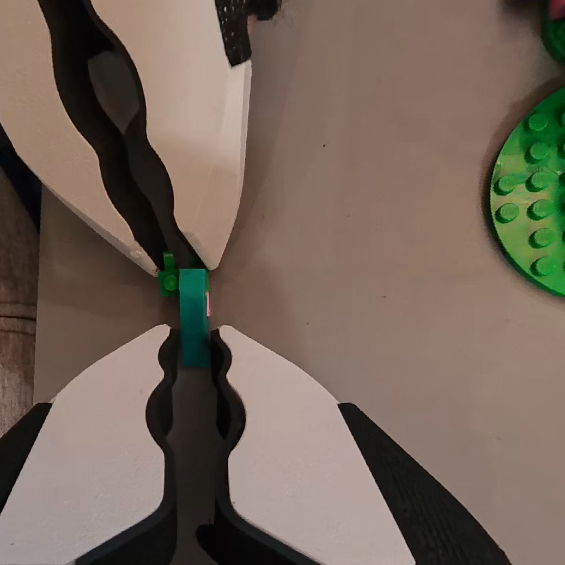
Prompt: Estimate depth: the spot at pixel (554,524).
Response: Roughly 13.1cm.

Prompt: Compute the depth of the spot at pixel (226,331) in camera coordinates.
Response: The camera is 12.0cm from the spot at pixel (226,331).

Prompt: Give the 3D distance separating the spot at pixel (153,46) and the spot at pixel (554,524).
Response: Best guess: 16.1cm.

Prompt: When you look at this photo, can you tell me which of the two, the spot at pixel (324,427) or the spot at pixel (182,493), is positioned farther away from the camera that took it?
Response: The spot at pixel (182,493), it's more distant.

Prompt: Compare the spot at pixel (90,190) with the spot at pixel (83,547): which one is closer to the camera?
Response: The spot at pixel (83,547) is closer.

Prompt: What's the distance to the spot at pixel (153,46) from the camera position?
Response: I'd estimate 10.2cm.

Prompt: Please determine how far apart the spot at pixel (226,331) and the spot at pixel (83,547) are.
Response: Roughly 7.1cm.

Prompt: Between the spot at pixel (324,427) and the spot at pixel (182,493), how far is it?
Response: Just about 7.6cm.

